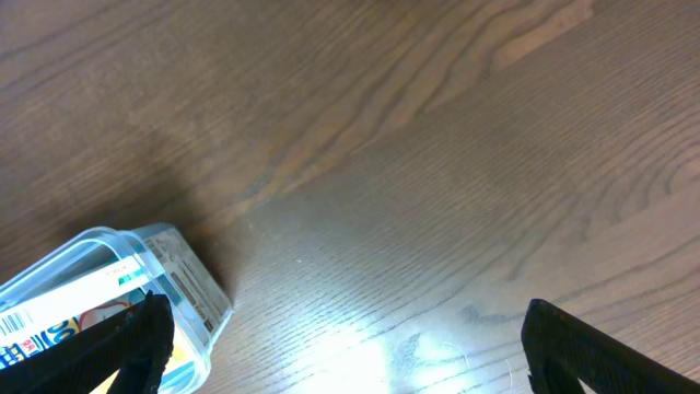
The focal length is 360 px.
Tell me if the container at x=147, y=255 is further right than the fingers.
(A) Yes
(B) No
B
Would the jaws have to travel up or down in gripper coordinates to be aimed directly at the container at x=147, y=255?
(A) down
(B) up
A
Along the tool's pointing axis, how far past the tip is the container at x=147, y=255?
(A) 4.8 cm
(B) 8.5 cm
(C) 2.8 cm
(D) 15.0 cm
D
